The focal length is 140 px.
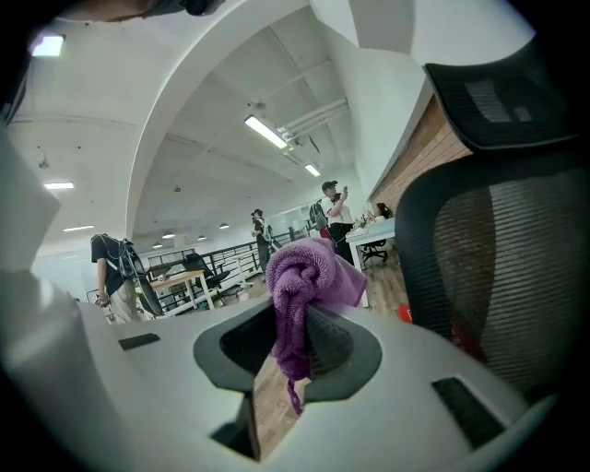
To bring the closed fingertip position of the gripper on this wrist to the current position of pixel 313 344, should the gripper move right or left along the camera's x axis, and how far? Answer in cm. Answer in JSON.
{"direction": "right", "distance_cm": 2.2}

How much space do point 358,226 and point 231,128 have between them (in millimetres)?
2879

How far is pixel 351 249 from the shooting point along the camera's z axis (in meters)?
1.30

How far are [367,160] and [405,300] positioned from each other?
2.40 metres

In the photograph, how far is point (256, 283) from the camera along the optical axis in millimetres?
3210

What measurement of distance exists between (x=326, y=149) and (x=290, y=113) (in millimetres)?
1769

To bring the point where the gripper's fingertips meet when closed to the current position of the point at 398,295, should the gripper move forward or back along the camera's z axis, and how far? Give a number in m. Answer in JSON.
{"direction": "forward", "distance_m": 1.097}

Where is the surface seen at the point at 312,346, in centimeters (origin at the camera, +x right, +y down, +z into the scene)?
(1.4, 8.3, 8.2)

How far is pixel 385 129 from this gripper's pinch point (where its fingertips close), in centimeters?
160.2

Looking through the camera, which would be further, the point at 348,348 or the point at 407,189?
the point at 407,189

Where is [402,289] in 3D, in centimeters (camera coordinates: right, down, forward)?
(126.2, 67.8, 126.7)

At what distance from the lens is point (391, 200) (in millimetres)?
2076

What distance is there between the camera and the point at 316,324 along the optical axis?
0.256ft

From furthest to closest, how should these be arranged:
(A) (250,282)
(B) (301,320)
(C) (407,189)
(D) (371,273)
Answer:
(A) (250,282) → (D) (371,273) → (C) (407,189) → (B) (301,320)

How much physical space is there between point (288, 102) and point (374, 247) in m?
3.22

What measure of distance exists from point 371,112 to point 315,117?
129.4 cm

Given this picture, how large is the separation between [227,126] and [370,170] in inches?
114.21

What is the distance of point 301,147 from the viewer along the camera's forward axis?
2.98 m

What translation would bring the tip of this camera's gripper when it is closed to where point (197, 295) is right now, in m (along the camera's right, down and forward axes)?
(-2.048, 1.359, 2.411)

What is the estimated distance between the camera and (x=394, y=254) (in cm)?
240.1

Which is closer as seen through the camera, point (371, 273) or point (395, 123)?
point (395, 123)

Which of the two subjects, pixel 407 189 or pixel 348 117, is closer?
pixel 407 189

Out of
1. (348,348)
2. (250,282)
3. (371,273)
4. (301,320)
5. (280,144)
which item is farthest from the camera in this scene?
(250,282)

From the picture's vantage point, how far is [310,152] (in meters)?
3.33

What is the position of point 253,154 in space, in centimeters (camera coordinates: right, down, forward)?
(-103.1, -202.3, 332.6)

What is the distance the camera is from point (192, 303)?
2.27 m

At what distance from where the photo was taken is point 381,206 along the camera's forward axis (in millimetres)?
2478
